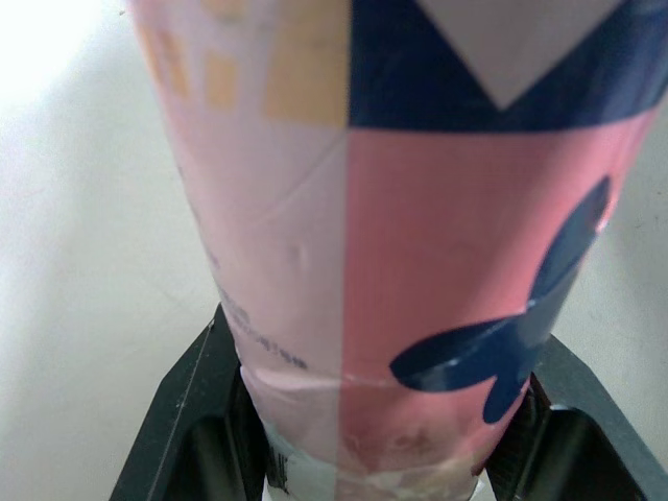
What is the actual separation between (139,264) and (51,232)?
35 millimetres

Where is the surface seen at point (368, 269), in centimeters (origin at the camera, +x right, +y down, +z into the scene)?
(0.3, 0.2, 4.1)

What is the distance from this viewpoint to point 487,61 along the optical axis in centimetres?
3.2

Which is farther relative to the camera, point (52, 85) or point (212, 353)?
point (52, 85)

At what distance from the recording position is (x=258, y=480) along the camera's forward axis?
68 mm

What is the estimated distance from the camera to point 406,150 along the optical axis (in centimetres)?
3.5

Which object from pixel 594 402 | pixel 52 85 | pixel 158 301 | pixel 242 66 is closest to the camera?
pixel 242 66

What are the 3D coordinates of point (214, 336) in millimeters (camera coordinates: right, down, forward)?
(-20, 14, 69)

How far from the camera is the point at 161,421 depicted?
0.06 metres

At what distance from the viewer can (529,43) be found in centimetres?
3.2

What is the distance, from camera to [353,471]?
2.24 inches

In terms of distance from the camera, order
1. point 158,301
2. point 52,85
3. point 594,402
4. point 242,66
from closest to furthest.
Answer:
1. point 242,66
2. point 594,402
3. point 158,301
4. point 52,85

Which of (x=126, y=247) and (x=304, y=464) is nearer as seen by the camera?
(x=304, y=464)

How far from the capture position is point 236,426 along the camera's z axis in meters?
0.06

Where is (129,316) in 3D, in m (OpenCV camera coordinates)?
(-0.062, 0.020, 0.123)

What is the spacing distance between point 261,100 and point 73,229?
0.425 feet

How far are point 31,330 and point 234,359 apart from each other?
9.5 centimetres

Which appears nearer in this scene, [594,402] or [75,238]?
[594,402]

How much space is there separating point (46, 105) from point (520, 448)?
192 millimetres

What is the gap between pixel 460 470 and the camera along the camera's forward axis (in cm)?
6.0

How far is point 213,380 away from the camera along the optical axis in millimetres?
62
